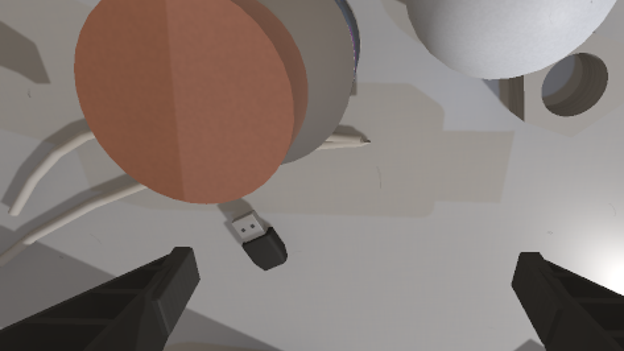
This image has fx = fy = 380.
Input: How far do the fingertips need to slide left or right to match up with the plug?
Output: 0.04 m left
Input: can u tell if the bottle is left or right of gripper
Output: left
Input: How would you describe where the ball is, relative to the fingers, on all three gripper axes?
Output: 0.03 m right / 0.08 m up / 0.00 m back
